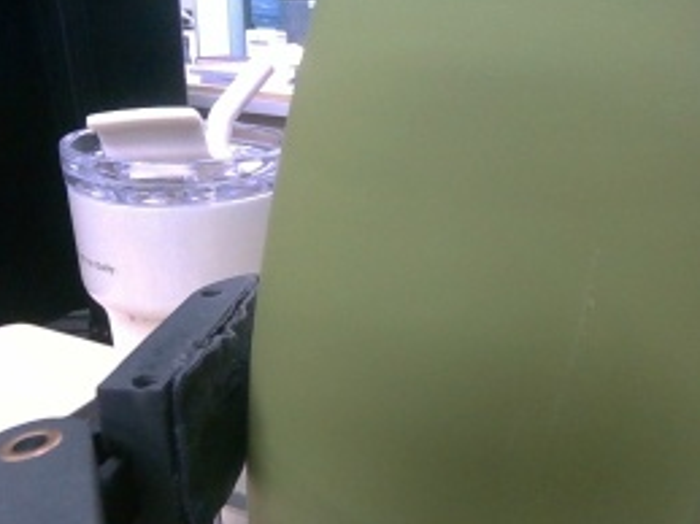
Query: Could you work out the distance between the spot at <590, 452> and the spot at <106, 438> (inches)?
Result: My estimate is 2 inches.
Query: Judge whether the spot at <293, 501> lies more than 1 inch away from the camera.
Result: Yes.
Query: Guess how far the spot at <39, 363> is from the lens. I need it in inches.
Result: It's roughly 23 inches from the lens.
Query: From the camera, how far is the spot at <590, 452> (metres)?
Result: Approximately 0.06 metres.
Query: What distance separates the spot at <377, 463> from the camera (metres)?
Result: Maybe 0.06 metres.
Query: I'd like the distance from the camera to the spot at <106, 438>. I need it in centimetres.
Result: The depth is 7 centimetres.
